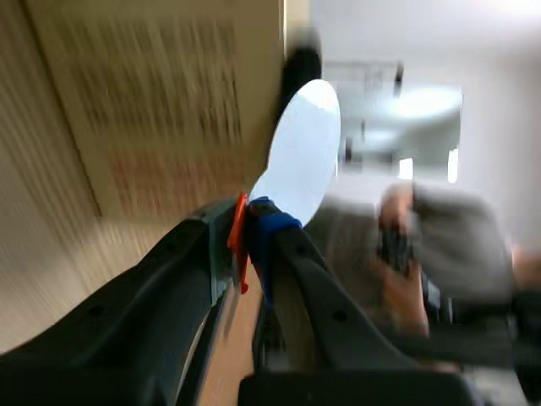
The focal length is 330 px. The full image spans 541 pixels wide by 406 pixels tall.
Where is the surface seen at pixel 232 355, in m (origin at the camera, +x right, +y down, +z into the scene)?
(-0.067, 0.238, 0.506)

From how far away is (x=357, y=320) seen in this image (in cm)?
6.1

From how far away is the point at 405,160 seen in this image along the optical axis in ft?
7.742

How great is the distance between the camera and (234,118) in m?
0.133

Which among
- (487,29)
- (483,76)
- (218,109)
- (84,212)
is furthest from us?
(483,76)

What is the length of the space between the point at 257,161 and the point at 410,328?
0.719 metres

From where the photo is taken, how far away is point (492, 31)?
5.974 ft

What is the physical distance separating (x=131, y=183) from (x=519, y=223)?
102.53 inches

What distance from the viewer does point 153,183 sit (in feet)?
0.527

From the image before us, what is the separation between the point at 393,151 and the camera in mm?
2398

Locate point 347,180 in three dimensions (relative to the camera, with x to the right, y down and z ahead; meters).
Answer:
(0.517, -0.145, 2.369)

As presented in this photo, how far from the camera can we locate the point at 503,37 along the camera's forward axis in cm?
186.6

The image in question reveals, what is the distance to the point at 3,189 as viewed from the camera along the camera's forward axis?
0.127 metres

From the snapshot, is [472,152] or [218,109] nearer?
[218,109]

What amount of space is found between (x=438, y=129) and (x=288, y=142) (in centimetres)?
249.7

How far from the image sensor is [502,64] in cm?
211.0

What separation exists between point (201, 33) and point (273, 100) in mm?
35

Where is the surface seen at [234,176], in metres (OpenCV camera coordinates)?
(-0.018, -0.011, 0.148)

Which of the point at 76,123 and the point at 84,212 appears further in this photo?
the point at 84,212

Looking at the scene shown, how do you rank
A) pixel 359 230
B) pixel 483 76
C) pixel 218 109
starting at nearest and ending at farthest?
1. pixel 218 109
2. pixel 359 230
3. pixel 483 76

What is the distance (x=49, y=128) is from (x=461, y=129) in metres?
2.488

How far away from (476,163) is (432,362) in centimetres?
188.0

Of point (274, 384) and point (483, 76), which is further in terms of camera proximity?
point (483, 76)
